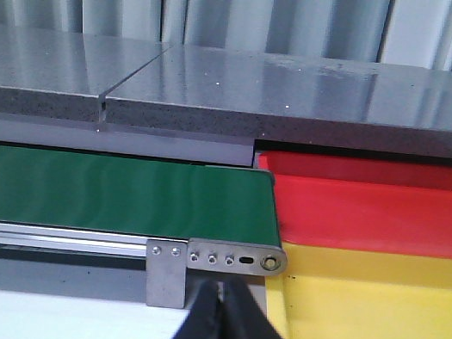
To aim the TCP right at the yellow tray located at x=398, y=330, is that up or down in the image? down
From the camera, how far is the yellow tray? (in m) Number only. 0.360
quick check: the yellow tray left or right of the tool tip right
